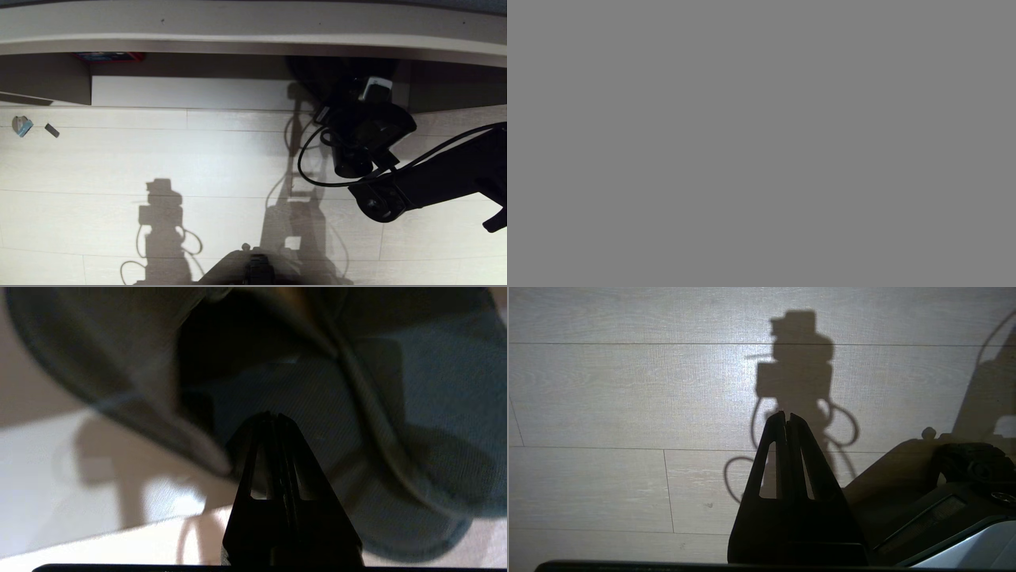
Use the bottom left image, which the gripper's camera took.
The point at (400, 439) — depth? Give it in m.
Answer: Approx. 0.161 m
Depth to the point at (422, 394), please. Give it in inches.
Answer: Approx. 6.5 in
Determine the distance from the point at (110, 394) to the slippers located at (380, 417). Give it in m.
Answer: Approx. 0.162 m
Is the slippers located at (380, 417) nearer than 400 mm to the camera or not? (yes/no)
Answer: Yes
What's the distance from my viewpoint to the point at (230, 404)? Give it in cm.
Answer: Approx. 15.4 cm
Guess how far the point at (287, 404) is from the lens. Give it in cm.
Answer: Approx. 15.7 cm
